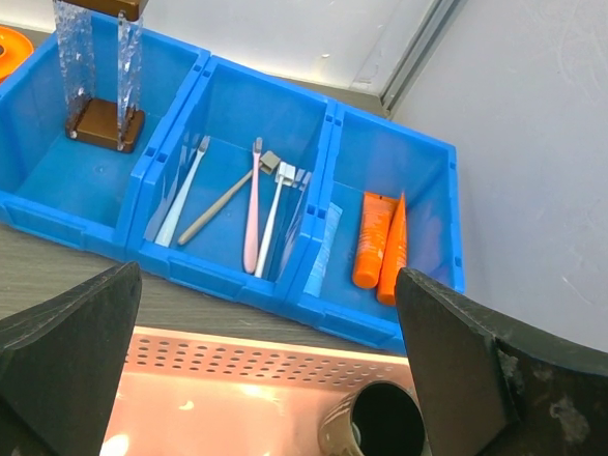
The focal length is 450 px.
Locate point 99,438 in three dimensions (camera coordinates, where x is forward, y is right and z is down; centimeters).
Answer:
(11.5, -5.4, 5.6)

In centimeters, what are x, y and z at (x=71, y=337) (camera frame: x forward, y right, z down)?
(9.8, -5.3, 2.5)

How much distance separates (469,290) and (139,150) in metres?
0.432

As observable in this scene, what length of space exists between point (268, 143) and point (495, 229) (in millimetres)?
289

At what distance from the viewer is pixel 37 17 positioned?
1.945 feet

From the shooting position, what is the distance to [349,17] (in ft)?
2.176

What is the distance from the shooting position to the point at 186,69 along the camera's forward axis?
0.501 metres

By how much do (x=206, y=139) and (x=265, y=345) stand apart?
305 millimetres

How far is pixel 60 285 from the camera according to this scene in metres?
0.406

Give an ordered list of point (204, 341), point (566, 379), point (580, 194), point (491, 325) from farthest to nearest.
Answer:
point (580, 194)
point (204, 341)
point (491, 325)
point (566, 379)

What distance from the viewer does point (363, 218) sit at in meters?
0.564

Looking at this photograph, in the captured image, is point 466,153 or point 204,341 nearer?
point 204,341

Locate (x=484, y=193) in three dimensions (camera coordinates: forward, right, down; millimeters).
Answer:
(556, 217, -42)

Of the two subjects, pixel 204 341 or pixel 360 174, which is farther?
pixel 360 174

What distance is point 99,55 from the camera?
477 mm

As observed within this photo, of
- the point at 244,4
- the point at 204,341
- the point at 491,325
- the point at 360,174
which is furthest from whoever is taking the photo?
the point at 244,4

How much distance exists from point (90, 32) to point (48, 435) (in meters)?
0.468

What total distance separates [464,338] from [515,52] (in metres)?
0.533

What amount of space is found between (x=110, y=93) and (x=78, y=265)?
0.217 metres

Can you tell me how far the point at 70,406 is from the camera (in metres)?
0.098

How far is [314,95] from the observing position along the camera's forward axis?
50.9 centimetres

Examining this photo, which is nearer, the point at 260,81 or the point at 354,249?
the point at 260,81

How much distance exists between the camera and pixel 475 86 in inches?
23.18
